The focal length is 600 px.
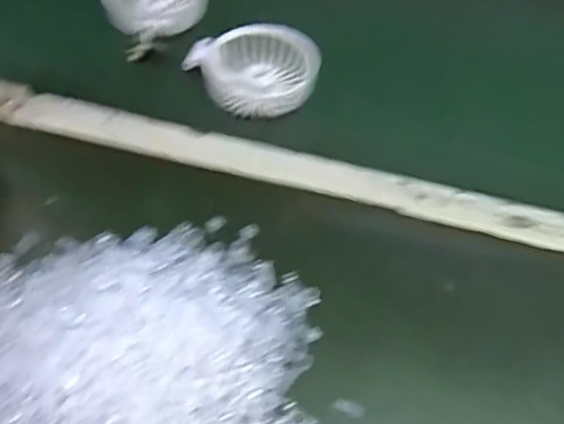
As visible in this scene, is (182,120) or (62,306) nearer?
(62,306)

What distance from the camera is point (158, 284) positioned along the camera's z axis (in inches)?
14.37

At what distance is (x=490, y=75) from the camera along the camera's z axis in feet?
2.091

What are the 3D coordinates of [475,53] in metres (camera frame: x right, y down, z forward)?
(0.205, -0.168, 0.636)

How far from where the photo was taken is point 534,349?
377mm

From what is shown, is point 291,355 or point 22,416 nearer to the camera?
point 22,416

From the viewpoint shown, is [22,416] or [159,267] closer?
[22,416]

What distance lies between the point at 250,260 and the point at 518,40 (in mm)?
417

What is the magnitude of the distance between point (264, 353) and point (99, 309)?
9.8cm

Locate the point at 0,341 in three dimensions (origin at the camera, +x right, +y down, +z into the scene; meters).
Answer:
(-0.161, 0.074, 0.345)

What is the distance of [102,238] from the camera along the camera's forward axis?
38.9 cm

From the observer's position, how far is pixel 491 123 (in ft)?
2.099

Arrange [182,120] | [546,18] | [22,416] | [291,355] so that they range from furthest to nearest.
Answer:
[546,18] > [182,120] > [291,355] > [22,416]

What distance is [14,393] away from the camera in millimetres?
328

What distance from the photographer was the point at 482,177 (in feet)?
2.098

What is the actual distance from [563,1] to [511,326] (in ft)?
1.322

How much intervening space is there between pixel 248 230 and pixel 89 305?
0.370 feet

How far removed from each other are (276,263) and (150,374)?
0.110m

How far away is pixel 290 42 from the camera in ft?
1.736

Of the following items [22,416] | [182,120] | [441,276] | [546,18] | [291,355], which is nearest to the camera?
[22,416]

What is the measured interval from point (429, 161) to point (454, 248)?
0.827 ft

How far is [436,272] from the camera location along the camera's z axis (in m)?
0.393

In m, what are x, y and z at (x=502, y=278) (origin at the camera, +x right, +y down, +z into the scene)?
(0.144, 0.044, 0.394)
